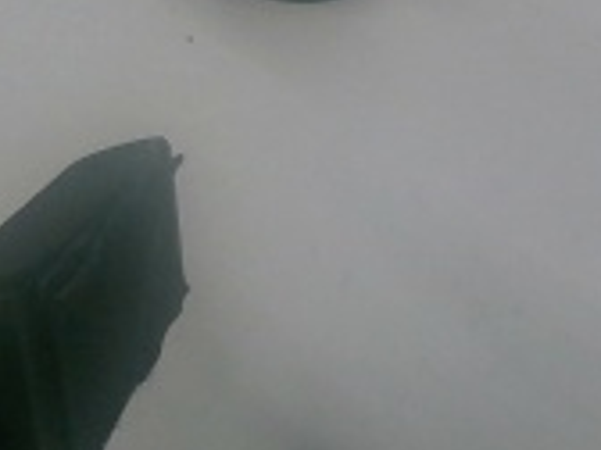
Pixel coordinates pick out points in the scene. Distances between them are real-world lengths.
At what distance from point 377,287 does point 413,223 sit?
19 mm

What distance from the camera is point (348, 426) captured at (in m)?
0.142

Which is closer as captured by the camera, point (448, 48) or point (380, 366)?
point (380, 366)

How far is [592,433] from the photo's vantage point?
0.483ft

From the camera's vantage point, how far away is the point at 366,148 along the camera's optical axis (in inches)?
7.23

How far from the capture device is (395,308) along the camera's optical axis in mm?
158

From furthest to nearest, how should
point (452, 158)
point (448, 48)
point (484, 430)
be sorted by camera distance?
point (448, 48) > point (452, 158) > point (484, 430)

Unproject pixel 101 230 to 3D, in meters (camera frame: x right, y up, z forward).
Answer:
(-0.019, 0.000, 0.079)

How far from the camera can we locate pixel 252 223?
0.545 feet

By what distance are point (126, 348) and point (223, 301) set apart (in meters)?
0.069

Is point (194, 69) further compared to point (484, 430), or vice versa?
point (194, 69)

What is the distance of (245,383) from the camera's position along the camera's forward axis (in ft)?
0.475

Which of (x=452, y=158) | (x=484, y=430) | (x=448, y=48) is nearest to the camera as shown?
(x=484, y=430)

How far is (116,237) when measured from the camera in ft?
0.266

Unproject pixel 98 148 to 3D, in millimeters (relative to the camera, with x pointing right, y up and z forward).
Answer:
(-42, 17, 172)

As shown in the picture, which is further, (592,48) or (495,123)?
(592,48)

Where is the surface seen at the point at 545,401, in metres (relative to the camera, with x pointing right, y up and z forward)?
(0.048, -0.035, 0.150)

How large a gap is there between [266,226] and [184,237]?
0.017 m

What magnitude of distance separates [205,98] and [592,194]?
0.097 metres

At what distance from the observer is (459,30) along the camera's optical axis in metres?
0.216

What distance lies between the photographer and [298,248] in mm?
164

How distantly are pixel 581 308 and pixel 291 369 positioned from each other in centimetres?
6.5

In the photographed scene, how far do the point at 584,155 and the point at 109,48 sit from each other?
121 millimetres
